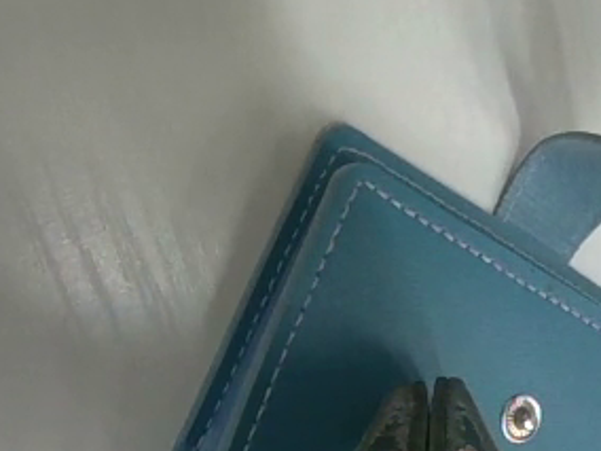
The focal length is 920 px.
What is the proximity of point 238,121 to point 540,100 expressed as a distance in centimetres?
6.5

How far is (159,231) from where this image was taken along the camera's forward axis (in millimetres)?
144

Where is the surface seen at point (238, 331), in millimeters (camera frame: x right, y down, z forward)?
(-9, 17, 149)

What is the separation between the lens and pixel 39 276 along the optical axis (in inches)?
5.35

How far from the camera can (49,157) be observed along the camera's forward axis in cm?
13.5

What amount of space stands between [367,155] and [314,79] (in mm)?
15

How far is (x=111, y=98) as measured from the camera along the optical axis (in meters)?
0.139

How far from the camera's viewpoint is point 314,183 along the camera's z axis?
0.501ft

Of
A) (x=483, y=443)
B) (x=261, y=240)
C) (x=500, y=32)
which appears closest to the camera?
(x=483, y=443)

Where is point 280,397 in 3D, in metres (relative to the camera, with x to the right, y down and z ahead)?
(-0.003, 0.026, 0.140)

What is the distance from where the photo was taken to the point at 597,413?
168mm

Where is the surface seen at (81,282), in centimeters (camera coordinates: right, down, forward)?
(-3.1, 0.9, 13.9)

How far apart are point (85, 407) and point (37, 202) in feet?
0.101

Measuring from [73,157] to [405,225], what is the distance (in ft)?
0.167

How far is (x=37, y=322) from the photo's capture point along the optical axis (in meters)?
0.136

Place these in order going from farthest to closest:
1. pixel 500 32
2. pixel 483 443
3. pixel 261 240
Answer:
1. pixel 500 32
2. pixel 261 240
3. pixel 483 443

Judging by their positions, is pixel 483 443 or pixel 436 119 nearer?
pixel 483 443

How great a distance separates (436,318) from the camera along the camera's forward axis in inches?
5.96

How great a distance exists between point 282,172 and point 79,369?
0.044 meters

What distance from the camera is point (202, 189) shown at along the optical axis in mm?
146

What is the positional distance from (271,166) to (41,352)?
0.045m

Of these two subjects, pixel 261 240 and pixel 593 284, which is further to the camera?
pixel 593 284
